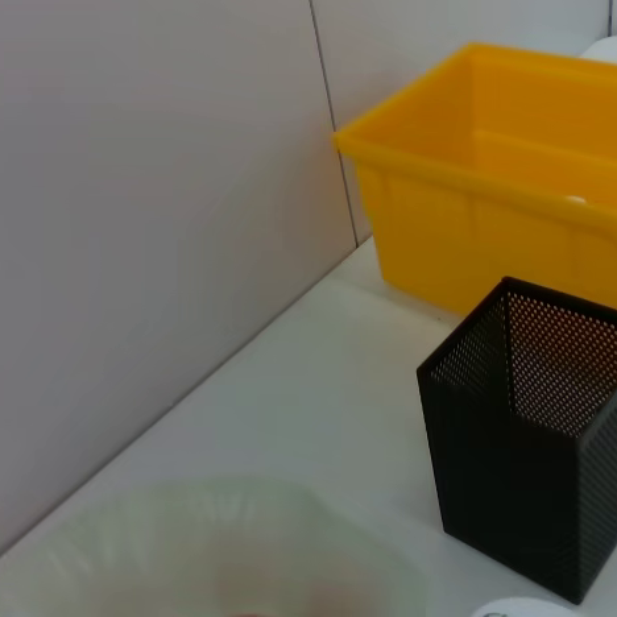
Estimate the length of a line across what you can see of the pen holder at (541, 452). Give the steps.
Real span ≈ 12.6 cm
Edges: (493, 558), (574, 297)
Span in the image = √((574 - 493)² + (558 - 297)²) = 273 px
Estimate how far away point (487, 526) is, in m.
0.36
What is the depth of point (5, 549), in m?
0.43
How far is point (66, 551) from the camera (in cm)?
36.7
